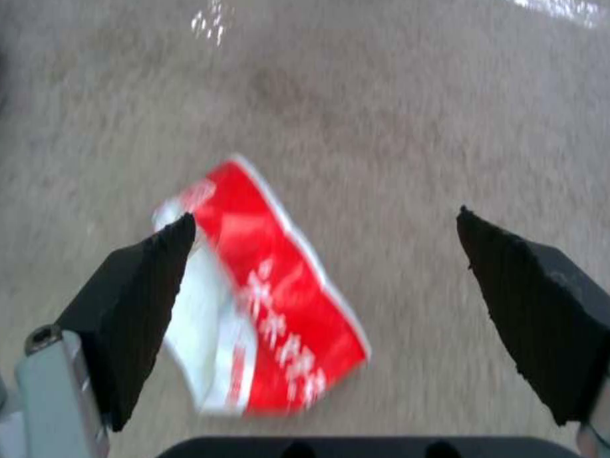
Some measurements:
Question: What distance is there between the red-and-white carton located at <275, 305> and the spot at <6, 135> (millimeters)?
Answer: 249 millimetres or so.

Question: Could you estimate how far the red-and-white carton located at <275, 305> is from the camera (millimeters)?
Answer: 198 millimetres from the camera.

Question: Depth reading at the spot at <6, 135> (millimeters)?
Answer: That's 259 millimetres.

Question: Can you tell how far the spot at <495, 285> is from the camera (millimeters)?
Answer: Around 102 millimetres.

